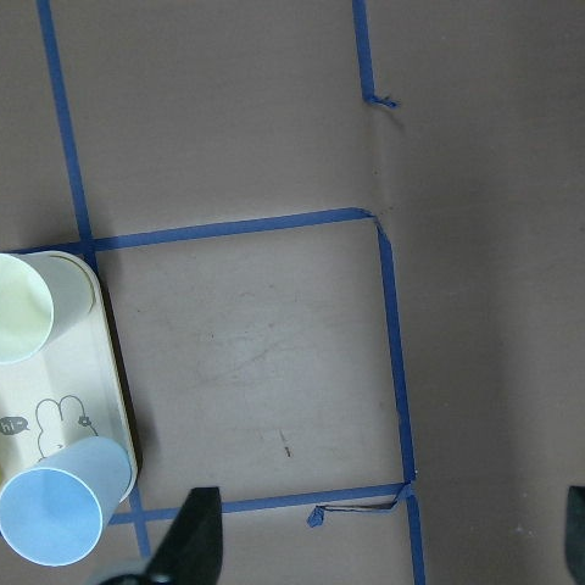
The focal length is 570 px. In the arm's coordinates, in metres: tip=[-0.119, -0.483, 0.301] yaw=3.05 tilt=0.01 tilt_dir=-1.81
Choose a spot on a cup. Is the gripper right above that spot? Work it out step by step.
Cup: at (55, 506)
Going straight down, the gripper lands at: (372, 324)
Offset right in the image ≈ -0.260 m
Offset up in the image ≈ -0.138 m
Image right, in the arm's axes = (cos(yaw), sin(yaw)) = (cos(3.05), sin(3.05)) = (-0.996, 0.091)
Image up, in the arm's axes = (-sin(yaw), cos(yaw)) = (-0.091, -0.996)
Move = offset right * image right + offset up * image up = -0.260 * (-0.996, 0.091) + (-0.138) * (-0.091, -0.996) = (0.272, 0.114) m
Goal = tip + move = (-0.119, -0.483) + (0.272, 0.114) = (0.153, -0.369) m
Distance to move = sqrt(0.272^2 + 0.114^2) = 0.295 m
Lined up (within 0.02 m)? 0.295 >= 0.02, so no
